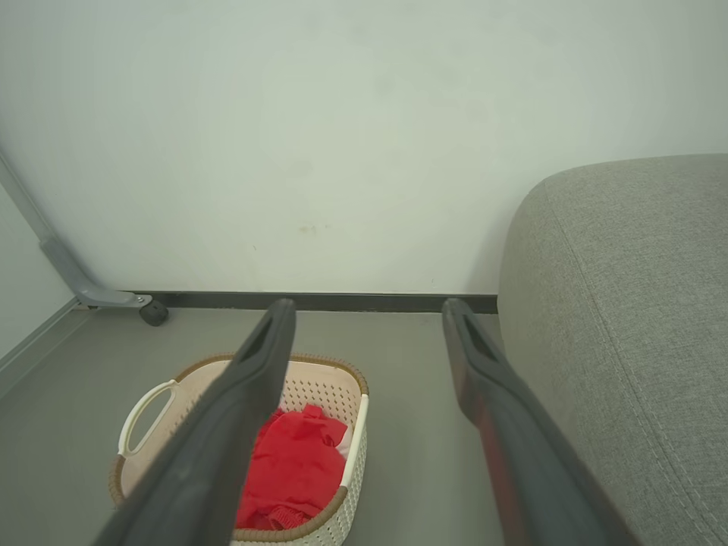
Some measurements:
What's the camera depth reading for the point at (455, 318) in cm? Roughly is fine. 10
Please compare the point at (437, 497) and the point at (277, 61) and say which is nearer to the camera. point at (437, 497)
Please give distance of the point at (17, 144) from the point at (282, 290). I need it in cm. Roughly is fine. 60
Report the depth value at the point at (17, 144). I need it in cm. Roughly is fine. 77
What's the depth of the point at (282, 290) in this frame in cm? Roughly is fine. 84
